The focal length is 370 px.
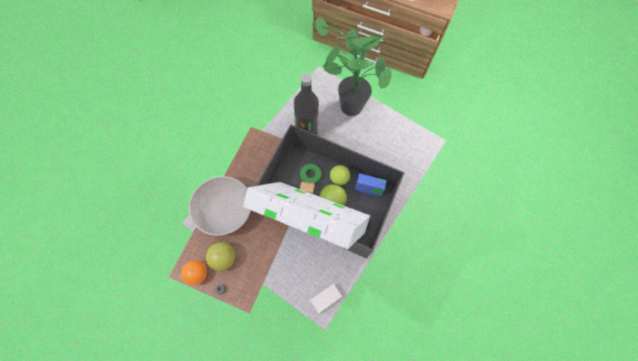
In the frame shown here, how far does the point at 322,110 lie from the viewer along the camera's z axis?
1316 millimetres

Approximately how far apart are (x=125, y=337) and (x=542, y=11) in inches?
117.53

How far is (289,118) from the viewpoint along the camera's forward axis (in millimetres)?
1300

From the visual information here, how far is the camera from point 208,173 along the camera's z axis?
6.245 ft

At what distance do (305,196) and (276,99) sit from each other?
114.6 centimetres

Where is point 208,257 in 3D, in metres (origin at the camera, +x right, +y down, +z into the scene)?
(-0.314, 0.218, 1.051)

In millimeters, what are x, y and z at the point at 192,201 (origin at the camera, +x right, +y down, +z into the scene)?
(-382, 65, 1117)

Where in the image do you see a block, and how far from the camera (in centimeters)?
(326, 298), 105.8 centimeters

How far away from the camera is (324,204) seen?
1.05m

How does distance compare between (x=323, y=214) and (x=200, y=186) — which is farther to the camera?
(x=200, y=186)

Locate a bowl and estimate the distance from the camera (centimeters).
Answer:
[219, 206], 116.9 centimeters

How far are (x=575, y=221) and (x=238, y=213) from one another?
170.2 centimetres

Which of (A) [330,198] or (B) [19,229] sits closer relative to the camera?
(A) [330,198]

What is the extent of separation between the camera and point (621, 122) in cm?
209.4

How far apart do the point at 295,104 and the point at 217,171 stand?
3.110 ft

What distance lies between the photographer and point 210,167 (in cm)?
191.6

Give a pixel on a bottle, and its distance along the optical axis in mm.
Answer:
(306, 106), 1079 mm

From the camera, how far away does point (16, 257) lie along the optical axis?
67.65 inches

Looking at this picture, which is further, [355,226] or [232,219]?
[232,219]

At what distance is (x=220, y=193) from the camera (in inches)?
46.36

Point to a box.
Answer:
(308, 213)
